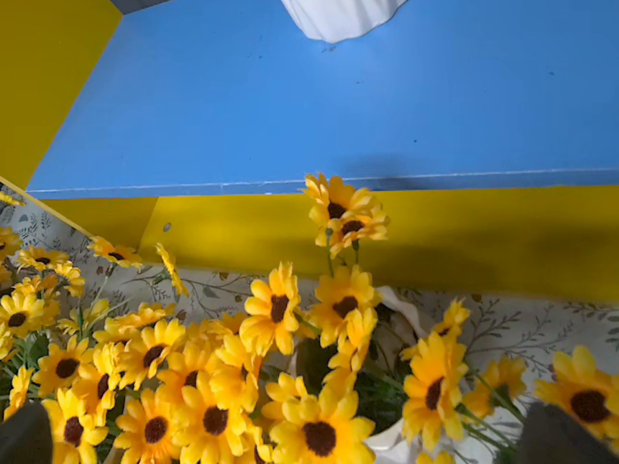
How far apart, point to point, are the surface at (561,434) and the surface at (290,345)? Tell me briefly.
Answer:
About 5.1 inches.
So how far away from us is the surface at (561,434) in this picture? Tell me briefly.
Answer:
Roughly 3.7 inches from the viewpoint.
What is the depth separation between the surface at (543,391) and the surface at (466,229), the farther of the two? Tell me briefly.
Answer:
The surface at (466,229) is 6.8 inches farther back.
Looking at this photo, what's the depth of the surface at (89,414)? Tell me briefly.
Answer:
Its depth is about 9.6 inches.
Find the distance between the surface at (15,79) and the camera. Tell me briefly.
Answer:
15.4 inches, roughly.
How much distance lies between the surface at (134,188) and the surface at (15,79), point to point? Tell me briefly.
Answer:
Around 6.5 inches.
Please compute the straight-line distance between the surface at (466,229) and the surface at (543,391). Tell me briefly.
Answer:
Around 7.2 inches, point to point.
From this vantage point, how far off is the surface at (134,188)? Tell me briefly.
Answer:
13.3 inches.
